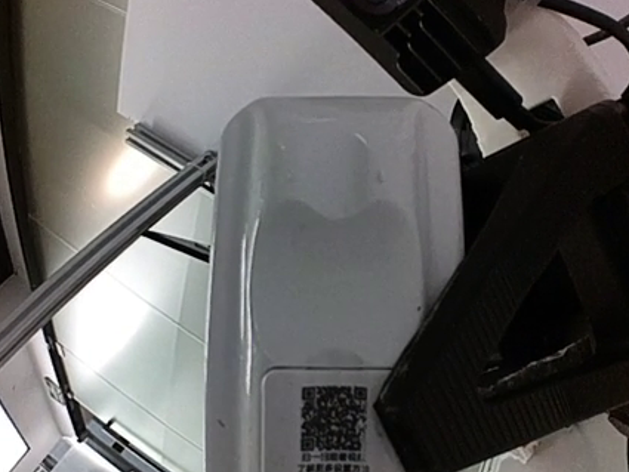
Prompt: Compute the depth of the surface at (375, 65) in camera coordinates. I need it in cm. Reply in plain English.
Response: From the lens, the surface at (375, 65) is about 61.7 cm away.

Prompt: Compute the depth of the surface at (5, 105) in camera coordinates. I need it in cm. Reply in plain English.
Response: From the lens, the surface at (5, 105) is about 161.0 cm away.

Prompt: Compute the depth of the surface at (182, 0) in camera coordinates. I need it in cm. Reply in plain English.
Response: From the lens, the surface at (182, 0) is about 68.2 cm away.

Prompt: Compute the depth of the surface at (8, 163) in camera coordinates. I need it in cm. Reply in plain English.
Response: From the lens, the surface at (8, 163) is about 183.2 cm away.

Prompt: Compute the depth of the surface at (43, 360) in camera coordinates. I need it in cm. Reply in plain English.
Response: From the lens, the surface at (43, 360) is about 319.4 cm away.

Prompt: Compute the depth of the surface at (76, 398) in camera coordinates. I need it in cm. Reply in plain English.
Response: From the lens, the surface at (76, 398) is about 339.7 cm away.

